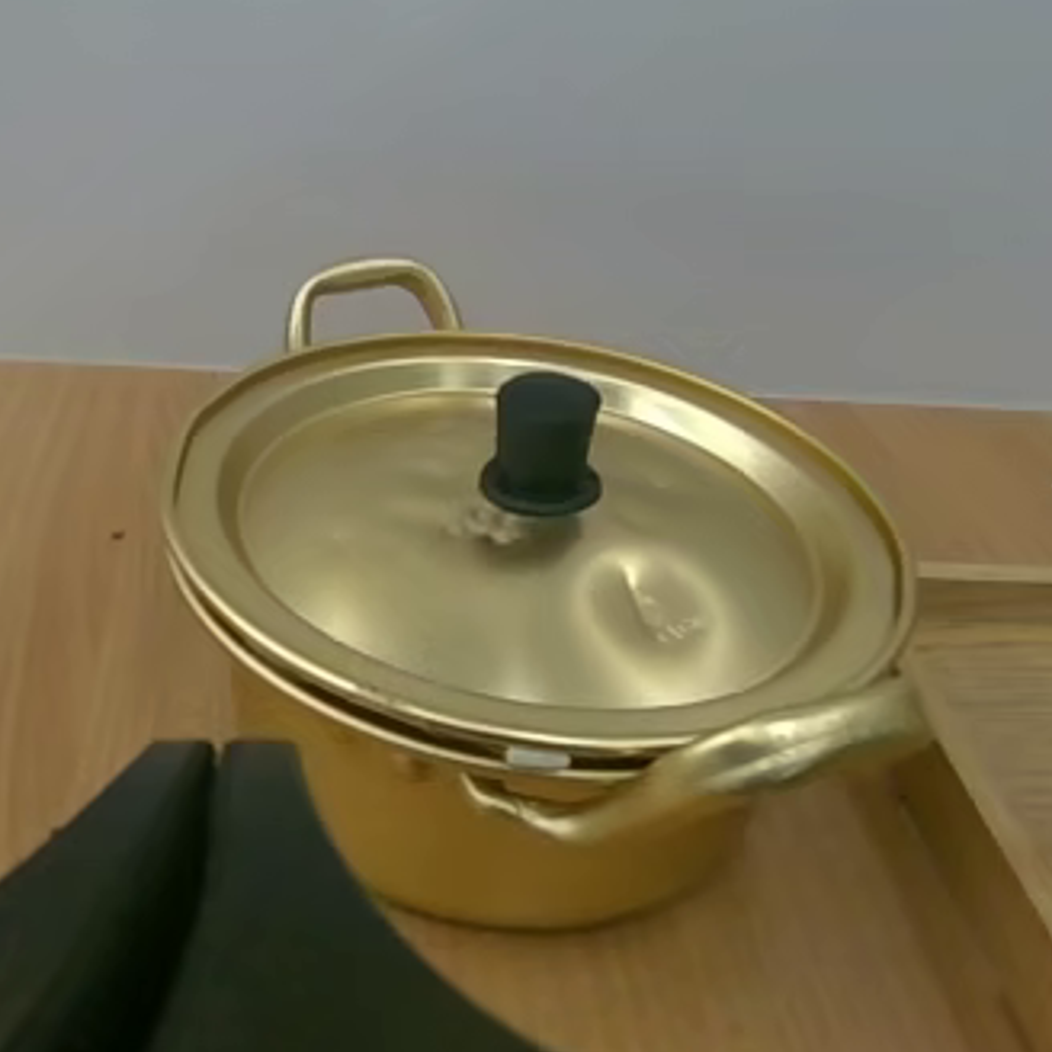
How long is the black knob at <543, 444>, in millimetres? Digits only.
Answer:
32
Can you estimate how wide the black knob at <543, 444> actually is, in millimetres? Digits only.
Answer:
20
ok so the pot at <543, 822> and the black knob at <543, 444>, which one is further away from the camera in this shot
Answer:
black knob
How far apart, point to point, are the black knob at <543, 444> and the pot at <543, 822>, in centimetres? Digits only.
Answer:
8.3
